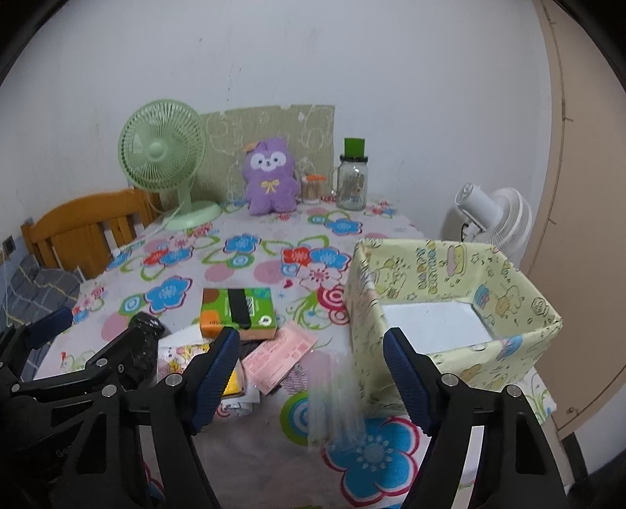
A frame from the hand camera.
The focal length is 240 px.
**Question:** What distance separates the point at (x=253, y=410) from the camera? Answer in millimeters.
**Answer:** The camera is 189 millimeters from the point at (x=253, y=410).

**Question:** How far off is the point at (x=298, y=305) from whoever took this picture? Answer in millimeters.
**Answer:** Looks like 311 millimeters.

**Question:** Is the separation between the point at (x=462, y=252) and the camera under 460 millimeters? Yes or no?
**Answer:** Yes.

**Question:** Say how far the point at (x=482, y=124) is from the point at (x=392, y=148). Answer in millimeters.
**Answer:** Approximately 407 millimeters.

